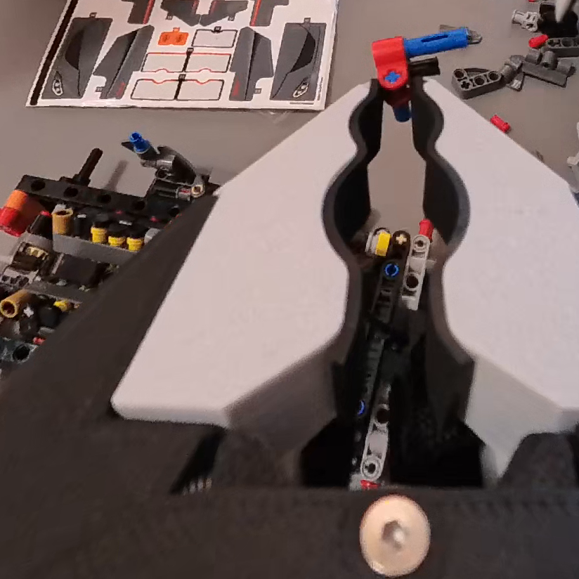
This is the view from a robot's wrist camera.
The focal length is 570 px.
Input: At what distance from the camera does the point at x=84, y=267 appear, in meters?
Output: Around 0.247 meters
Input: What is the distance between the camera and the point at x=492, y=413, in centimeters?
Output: Around 7.2 centimeters
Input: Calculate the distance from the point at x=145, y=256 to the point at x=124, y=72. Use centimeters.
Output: Around 25.9 centimeters
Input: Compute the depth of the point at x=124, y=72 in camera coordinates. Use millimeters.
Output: Around 312 millimeters
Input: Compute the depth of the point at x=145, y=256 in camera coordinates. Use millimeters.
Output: Around 90 millimeters
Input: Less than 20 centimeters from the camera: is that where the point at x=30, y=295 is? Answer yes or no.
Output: No
